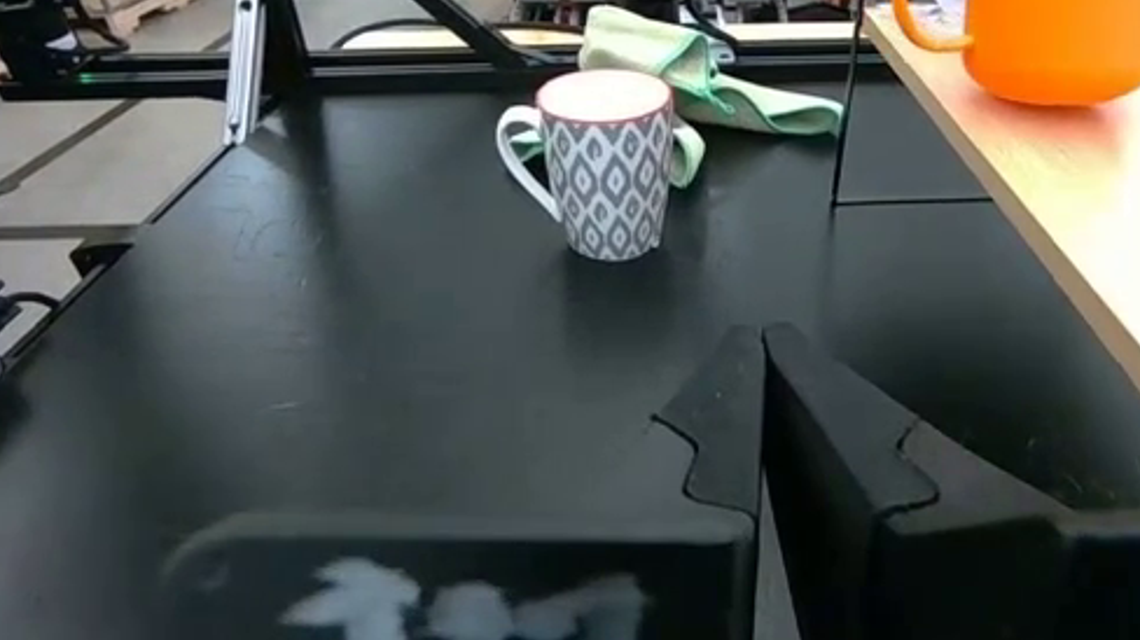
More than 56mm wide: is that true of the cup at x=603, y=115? Yes
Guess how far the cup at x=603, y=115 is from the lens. Approximately 44.3cm
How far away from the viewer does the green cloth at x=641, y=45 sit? Approximately 62.1cm
